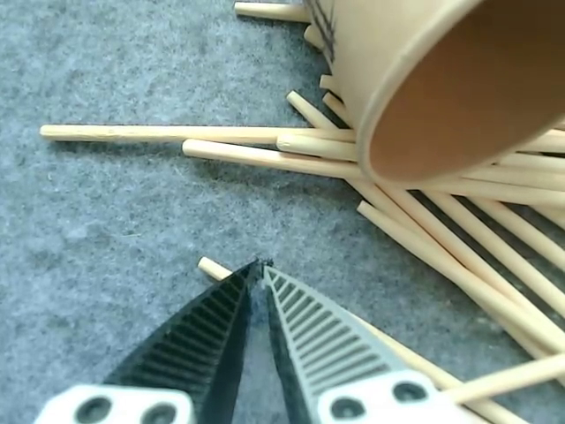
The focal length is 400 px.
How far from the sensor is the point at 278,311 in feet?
0.351

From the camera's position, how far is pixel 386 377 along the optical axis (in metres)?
0.078

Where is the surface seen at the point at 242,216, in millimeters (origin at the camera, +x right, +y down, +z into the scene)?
(-14, 2, 140)

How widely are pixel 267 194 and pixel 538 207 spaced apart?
8.9 cm

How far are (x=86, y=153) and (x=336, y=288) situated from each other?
102mm

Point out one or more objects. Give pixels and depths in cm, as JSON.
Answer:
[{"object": "carpet", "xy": [98, 213], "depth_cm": 14.4}]

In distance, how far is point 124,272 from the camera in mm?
141

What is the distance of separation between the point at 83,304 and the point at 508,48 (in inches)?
6.27

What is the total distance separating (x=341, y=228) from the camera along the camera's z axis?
0.137 meters

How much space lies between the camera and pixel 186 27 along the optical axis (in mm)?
149

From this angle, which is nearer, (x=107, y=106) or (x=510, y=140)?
(x=510, y=140)

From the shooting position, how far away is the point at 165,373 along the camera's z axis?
86 mm

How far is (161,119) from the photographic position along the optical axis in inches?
5.73

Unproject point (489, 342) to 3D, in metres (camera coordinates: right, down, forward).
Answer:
(0.068, 0.042, 0.130)

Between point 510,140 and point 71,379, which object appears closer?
point 510,140

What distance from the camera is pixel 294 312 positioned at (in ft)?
0.346

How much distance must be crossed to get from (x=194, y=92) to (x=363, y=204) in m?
0.073

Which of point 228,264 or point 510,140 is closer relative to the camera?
point 510,140
